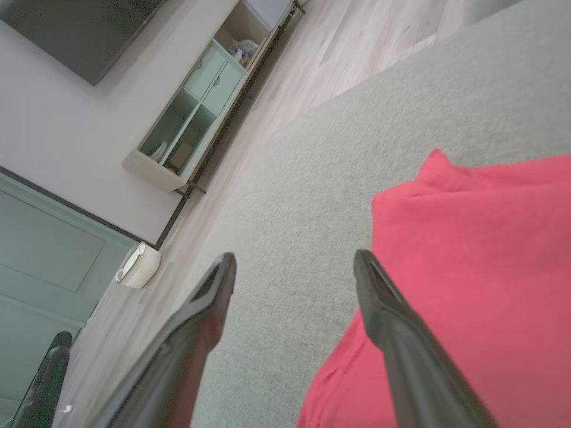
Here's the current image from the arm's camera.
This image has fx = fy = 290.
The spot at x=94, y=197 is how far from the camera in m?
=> 1.936 m
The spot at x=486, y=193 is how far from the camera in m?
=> 0.115 m
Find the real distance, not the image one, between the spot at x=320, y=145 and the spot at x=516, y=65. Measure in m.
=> 0.186 m
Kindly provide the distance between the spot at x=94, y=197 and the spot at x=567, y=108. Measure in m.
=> 2.269 m
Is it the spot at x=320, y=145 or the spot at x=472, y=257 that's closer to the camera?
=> The spot at x=472, y=257
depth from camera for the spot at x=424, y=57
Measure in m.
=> 0.291 m
